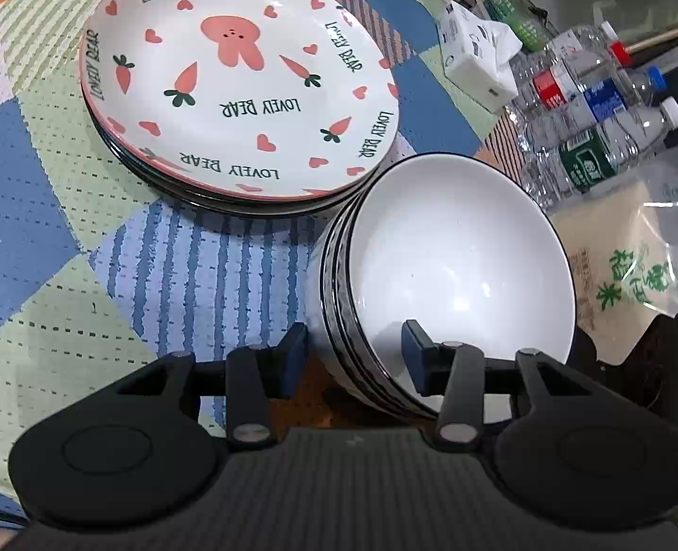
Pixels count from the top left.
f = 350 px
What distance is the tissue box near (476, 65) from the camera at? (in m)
0.338
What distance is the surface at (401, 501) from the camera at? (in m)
0.046
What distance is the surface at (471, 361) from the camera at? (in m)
0.093
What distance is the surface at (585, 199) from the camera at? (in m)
0.333
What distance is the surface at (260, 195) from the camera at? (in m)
0.153
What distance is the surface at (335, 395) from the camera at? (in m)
0.203
